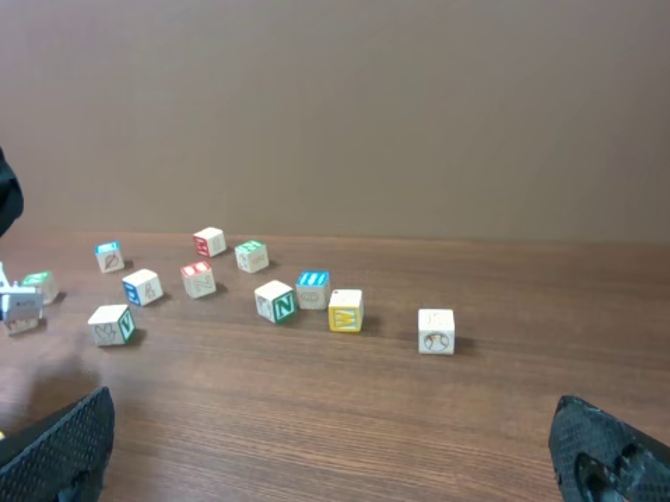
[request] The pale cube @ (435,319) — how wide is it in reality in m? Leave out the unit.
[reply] 0.030
